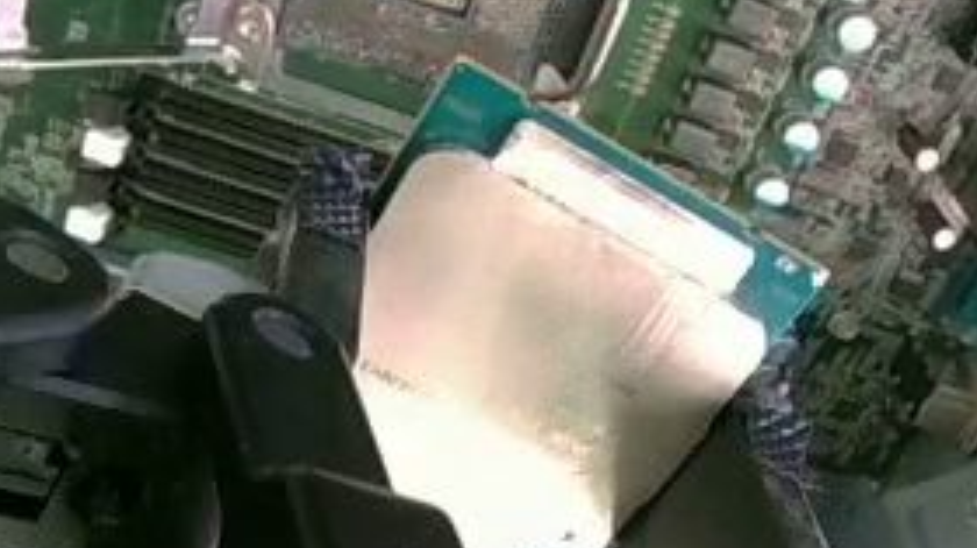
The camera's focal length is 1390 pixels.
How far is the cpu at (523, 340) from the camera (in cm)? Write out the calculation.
Real size ≈ 4.0 cm
Endpoints: (366, 243), (696, 446)
Size in the image = √((696 − 366)² + (446 − 243)²) = 387 px
Distance = focal length × real size ÷ size in the image = 1390 × 4.0 ÷ 387 = 14.4 cm
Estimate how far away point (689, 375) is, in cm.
14.4
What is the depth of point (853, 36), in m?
0.303
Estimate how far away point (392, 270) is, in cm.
13.9
